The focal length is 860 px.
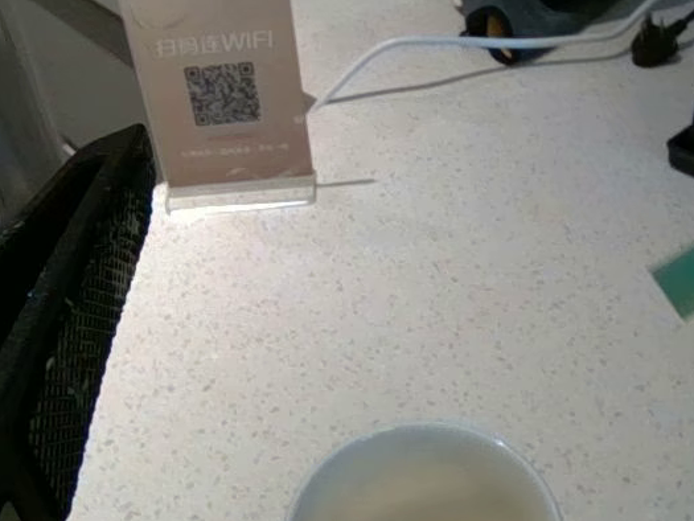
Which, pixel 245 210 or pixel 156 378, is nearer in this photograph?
pixel 156 378

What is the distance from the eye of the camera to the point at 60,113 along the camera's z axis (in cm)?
137.9

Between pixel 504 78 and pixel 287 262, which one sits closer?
pixel 287 262

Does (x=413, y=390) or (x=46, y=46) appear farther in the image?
(x=46, y=46)

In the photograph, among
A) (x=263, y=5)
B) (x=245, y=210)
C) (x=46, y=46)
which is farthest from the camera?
(x=46, y=46)

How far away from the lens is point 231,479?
42.2 centimetres

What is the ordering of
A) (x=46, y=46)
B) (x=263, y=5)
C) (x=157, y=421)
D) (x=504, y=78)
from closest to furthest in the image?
1. (x=157, y=421)
2. (x=263, y=5)
3. (x=504, y=78)
4. (x=46, y=46)

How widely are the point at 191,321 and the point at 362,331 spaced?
10.0 cm

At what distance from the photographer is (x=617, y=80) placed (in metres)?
0.669

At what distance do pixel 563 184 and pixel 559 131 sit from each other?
64mm

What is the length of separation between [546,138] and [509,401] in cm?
24.5

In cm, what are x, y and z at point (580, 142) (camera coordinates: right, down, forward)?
(17.0, -8.6, 61.0)

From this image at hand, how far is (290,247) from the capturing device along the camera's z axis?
21.61 inches

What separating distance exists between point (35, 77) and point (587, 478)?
1.229 m

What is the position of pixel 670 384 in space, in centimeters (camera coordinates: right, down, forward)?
(16.8, 6.4, 44.1)

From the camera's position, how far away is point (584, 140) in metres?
0.610

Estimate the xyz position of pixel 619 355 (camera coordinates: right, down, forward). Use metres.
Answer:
(0.147, 0.051, 0.459)

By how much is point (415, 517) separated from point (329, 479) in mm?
35

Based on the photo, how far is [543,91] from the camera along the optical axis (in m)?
0.664

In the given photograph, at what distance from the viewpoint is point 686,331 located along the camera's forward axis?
46.7 centimetres

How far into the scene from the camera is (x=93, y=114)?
1.250 m

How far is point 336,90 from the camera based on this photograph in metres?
0.688

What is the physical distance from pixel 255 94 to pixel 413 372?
8.28 inches
